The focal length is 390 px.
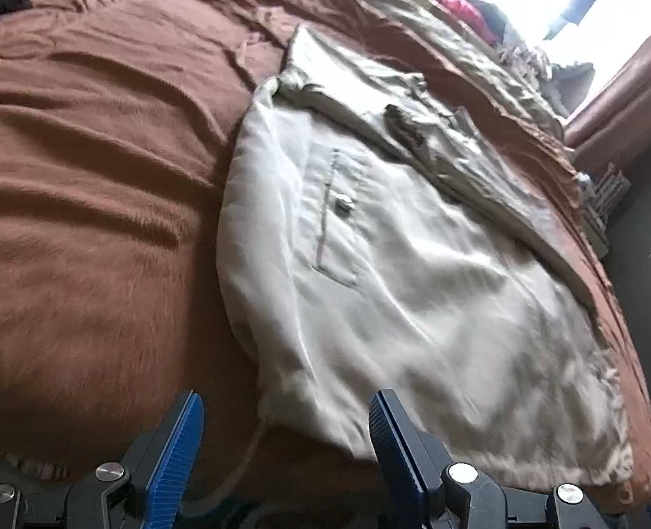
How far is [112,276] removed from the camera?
0.487 feet

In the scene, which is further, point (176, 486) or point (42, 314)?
point (42, 314)

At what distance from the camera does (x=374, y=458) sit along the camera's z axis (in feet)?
0.487

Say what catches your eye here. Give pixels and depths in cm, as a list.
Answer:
- beige jacket (411, 263): 26.8 cm

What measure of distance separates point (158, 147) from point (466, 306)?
24.3cm

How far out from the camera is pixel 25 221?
5.28 inches

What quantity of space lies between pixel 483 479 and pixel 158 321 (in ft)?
0.443

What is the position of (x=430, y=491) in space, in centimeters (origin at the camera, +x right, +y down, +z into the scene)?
(2.3, 4.6, 6.7)

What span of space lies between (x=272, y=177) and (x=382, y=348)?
10.9 centimetres

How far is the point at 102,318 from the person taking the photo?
0.443ft

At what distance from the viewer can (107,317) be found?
0.137 m

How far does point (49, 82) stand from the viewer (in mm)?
197

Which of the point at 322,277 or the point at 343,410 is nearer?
the point at 343,410

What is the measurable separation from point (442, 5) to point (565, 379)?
1.800m

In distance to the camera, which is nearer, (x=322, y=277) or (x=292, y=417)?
(x=292, y=417)

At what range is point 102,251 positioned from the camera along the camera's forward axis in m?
0.152

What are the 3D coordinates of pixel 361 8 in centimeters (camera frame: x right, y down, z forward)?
(10.3, -60.7, 76.7)

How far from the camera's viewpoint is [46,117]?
0.173 meters
